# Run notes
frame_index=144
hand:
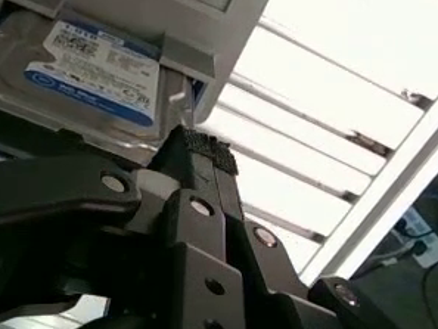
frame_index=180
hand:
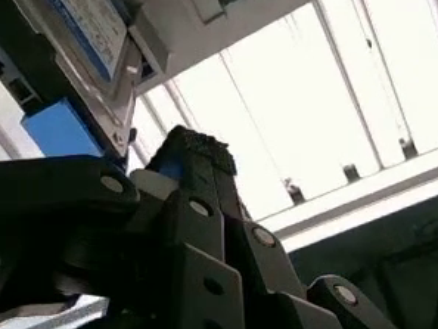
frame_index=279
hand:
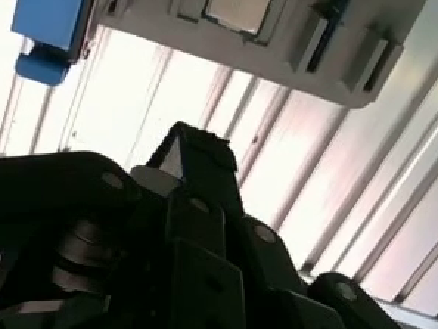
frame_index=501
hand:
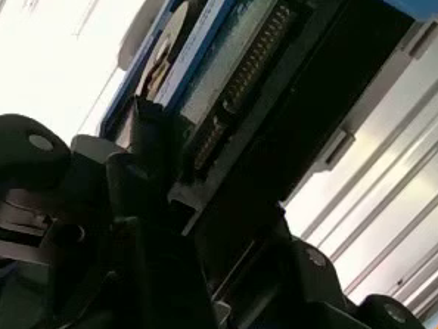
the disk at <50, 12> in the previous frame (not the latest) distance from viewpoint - 19.2 centimeters.
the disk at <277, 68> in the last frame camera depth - 11.6 centimeters.
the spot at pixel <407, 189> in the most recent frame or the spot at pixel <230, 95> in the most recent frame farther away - The spot at pixel <407, 189> in the most recent frame.
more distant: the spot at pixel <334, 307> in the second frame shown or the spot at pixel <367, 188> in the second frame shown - The spot at pixel <367, 188> in the second frame shown.
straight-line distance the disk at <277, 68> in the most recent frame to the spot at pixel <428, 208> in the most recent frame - 49.5 centimeters.
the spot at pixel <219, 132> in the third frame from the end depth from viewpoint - 39.3 centimeters.
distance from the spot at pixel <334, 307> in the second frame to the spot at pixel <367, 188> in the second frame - 31.4 centimeters.
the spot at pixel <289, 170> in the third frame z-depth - 40.9 centimeters.
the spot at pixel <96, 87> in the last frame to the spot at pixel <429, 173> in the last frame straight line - 30.8 centimeters.
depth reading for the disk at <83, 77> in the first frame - 26.5 centimeters.
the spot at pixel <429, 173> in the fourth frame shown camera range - 55.3 centimeters.
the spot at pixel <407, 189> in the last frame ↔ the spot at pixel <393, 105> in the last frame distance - 8.8 centimeters.
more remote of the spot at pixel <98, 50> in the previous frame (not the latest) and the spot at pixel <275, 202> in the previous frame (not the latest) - The spot at pixel <275, 202> in the previous frame (not the latest).
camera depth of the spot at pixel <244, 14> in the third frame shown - 33.9 centimeters.
